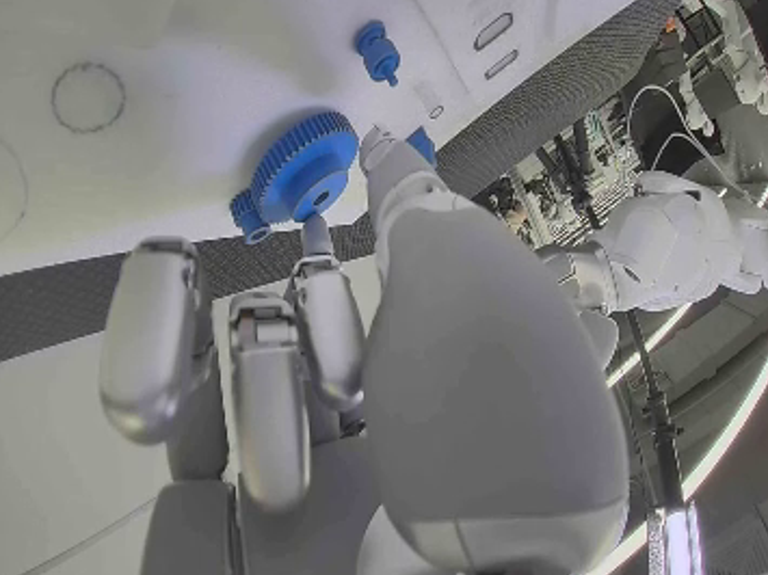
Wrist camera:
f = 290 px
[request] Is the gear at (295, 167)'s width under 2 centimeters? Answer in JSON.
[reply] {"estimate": false}
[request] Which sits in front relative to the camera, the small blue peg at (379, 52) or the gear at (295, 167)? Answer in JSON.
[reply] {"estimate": "small blue peg"}
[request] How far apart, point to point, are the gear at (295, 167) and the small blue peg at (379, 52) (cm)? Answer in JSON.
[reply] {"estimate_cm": 6.1}
